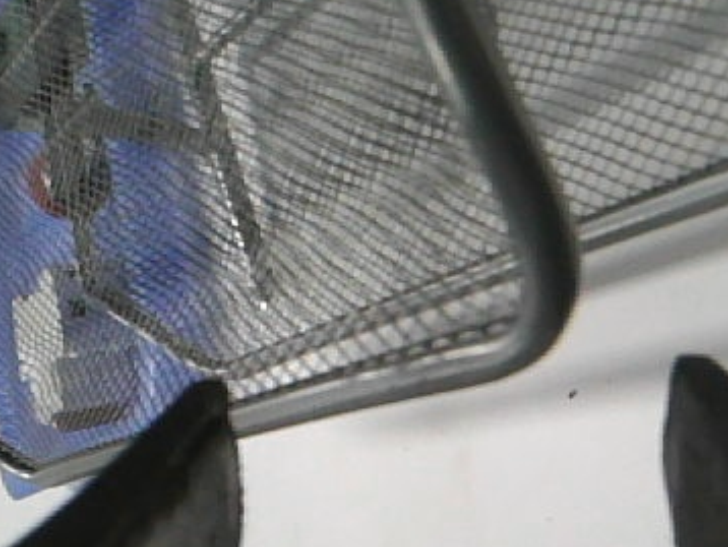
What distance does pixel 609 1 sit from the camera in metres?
0.226

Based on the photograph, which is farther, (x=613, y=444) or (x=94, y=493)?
(x=613, y=444)

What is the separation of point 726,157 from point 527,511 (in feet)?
0.463

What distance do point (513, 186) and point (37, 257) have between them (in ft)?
0.832

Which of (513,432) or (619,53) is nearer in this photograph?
(619,53)

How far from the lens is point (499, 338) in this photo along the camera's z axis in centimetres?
11.7

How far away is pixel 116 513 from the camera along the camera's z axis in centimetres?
8.8

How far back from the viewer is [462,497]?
29.2cm

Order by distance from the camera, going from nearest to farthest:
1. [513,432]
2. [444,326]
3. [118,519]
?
[118,519]
[444,326]
[513,432]

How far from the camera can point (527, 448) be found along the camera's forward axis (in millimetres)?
267

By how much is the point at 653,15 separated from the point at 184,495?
164 millimetres

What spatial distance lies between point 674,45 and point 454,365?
0.122 meters

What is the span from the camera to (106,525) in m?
0.086

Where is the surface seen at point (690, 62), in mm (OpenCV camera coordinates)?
(71, -46, 211)

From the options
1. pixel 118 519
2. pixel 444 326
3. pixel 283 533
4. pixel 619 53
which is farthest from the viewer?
pixel 283 533

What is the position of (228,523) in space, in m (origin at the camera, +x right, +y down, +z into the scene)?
(-0.014, 0.026, 0.111)

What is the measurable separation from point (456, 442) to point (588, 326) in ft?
0.219

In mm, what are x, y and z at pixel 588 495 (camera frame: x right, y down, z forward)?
(55, 54, 250)

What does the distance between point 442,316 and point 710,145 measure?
105 mm

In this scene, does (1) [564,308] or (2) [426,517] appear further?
(2) [426,517]

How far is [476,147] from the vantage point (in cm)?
9.2

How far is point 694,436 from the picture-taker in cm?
10.1

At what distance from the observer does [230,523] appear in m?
0.112
